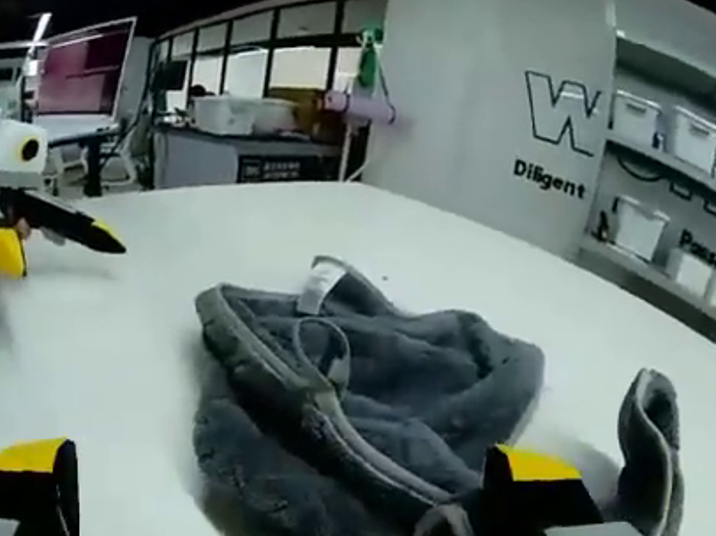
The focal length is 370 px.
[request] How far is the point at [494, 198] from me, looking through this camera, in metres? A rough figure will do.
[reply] 2.48 metres.
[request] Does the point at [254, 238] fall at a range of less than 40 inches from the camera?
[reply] Yes.
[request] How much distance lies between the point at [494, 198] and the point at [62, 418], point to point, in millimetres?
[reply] 2653 millimetres.
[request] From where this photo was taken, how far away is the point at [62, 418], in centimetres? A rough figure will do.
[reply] 16 centimetres.
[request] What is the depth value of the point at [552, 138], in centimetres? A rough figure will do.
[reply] 216 centimetres.
